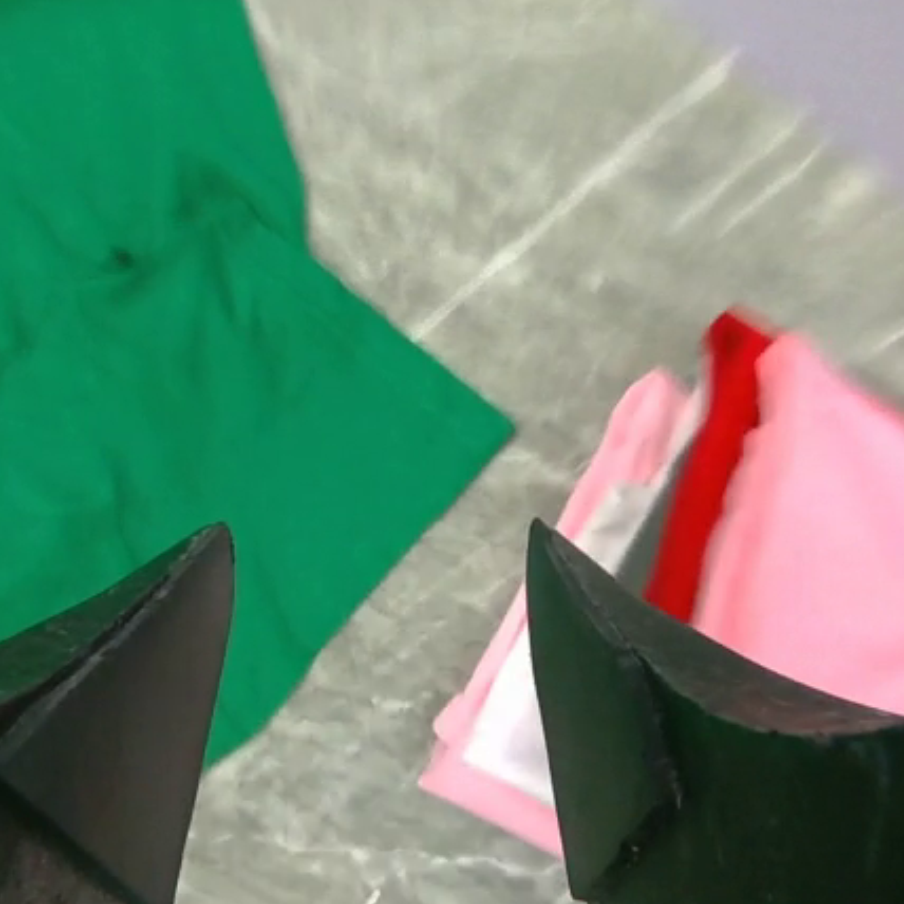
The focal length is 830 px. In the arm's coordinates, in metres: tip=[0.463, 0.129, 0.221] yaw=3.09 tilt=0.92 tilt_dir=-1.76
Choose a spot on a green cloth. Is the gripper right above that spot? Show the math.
Green cloth: at (34, 334)
Where the gripper would land: (314, 500)
Offset right in the image ≈ -0.117 m
Offset up in the image ≈ 0.069 m
Image right, in the arm's axes = (cos(yaw), sin(yaw)) = (cos(3.09), sin(3.09)) = (-0.999, 0.052)
Image up, in the arm's axes = (-sin(yaw), cos(yaw)) = (-0.052, -0.999)
Move = offset right * image right + offset up * image up = -0.117 * (-0.999, 0.052) + 0.069 * (-0.052, -0.999) = (0.113, -0.075) m
Target = tip + move = (0.463, 0.129) + (0.113, -0.075) = (0.576, 0.054) m
Distance to move = sqrt(0.113^2 + (-0.075)^2) = 0.136 m
Lined up (within 0.02 m)? 0.136 >= 0.02, so no
